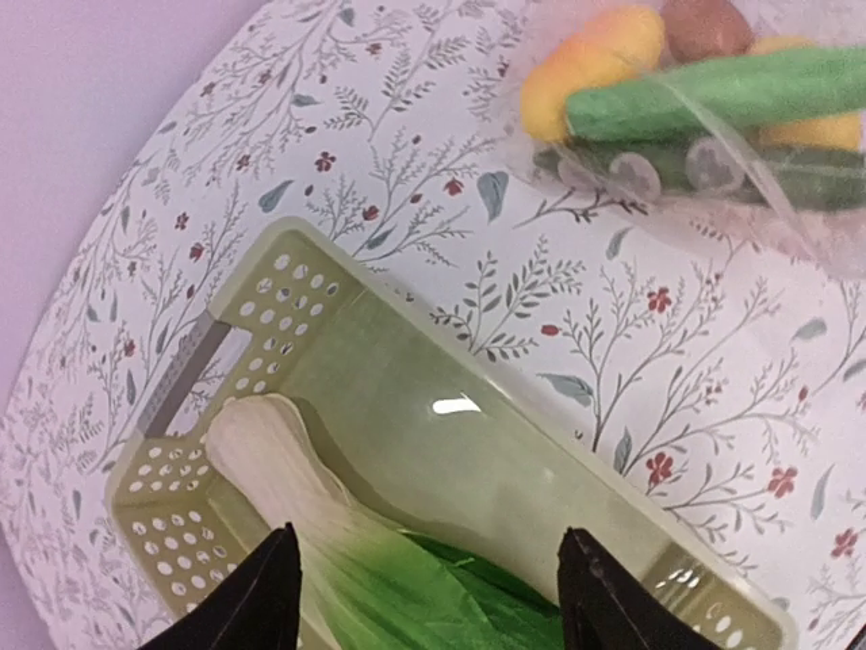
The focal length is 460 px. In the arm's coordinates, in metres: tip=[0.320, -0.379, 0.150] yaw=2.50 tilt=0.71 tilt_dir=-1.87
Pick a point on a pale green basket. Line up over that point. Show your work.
Pale green basket: at (398, 406)
Spot straight below the gripper: (508, 476)
Gap right in the image ≈ -0.061 m
Gap up in the image ≈ 0.038 m
Image right, in the arm's axes = (cos(yaw), sin(yaw)) = (cos(2.50), sin(2.50)) = (-0.801, 0.598)
Image up, in the arm's axes = (-sin(yaw), cos(yaw)) = (-0.598, -0.801)
Move = gap right × image right + gap up × image up = -0.061 × (-0.801, 0.598) + 0.038 × (-0.598, -0.801) = (0.026, -0.067) m
Goal = tip + move = (0.320, -0.379) + (0.026, -0.067) = (0.346, -0.446) m
Length of the move = √(0.026² + (-0.067)²) = 0.072 m
Lined up already (within 0.02 m)? 0.072 ≥ 0.02, so no
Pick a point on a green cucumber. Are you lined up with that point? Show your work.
Green cucumber: at (762, 95)
Spot straight below the gripper: (508, 476)
Gap right in the image ≈ 0.125 m
Gap up in the image ≈ 0.147 m
Image right, in the arm's axes = (cos(yaw), sin(yaw)) = (cos(2.50), sin(2.50)) = (-0.801, 0.598)
Image up, in the arm's axes = (-sin(yaw), cos(yaw)) = (-0.598, -0.801)
Move = gap right × image right + gap up × image up = 0.125 × (-0.801, 0.598) + 0.147 × (-0.598, -0.801) = (-0.188, -0.043) m
Goal = tip + move = (0.320, -0.379) + (-0.188, -0.043) = (0.132, -0.422) m
Length of the move = √((-0.188)² + (-0.043)²) = 0.193 m
Lined up (within 0.02 m)? 0.193 ≥ 0.02, so no
